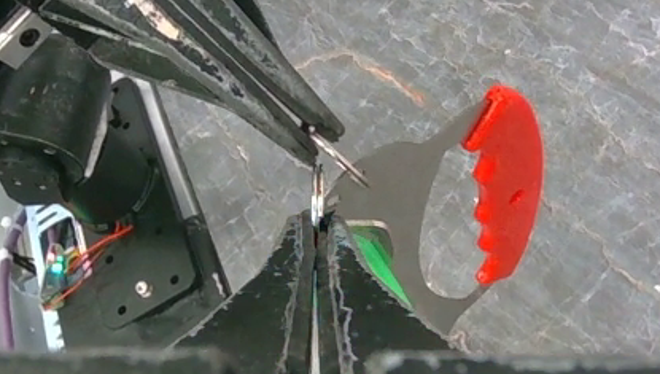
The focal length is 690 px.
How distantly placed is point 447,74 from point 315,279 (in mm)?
364

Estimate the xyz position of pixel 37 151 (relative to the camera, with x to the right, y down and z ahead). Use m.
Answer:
(-0.160, -0.019, 0.372)

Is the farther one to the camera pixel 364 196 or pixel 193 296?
pixel 193 296

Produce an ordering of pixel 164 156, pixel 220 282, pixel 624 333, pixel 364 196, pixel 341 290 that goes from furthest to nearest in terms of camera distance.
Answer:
1. pixel 164 156
2. pixel 220 282
3. pixel 624 333
4. pixel 364 196
5. pixel 341 290

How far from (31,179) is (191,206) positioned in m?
0.116

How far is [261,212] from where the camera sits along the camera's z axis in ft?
1.491

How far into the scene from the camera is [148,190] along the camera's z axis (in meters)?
0.473

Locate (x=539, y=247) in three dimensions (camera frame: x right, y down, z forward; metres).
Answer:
(0.116, 0.033, 0.383)

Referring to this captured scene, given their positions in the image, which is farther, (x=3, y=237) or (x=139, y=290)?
(x=3, y=237)

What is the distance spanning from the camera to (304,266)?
0.368 feet

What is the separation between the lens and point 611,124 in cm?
40.0

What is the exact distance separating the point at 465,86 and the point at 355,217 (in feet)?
0.990

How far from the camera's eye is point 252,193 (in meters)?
0.464

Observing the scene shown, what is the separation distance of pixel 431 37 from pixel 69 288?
300mm

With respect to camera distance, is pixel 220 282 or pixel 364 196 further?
pixel 220 282

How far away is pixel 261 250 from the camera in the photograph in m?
0.442

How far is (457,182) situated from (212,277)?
0.546 ft

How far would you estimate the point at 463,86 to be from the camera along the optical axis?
1.455 feet

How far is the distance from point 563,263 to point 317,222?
0.271m

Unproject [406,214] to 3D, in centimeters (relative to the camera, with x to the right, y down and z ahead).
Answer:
(2.0, 0.7, 18.1)

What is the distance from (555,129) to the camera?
410mm

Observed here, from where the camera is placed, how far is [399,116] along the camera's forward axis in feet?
1.477

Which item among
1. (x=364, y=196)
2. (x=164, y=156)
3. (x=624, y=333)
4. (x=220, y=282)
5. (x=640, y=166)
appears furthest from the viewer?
(x=164, y=156)
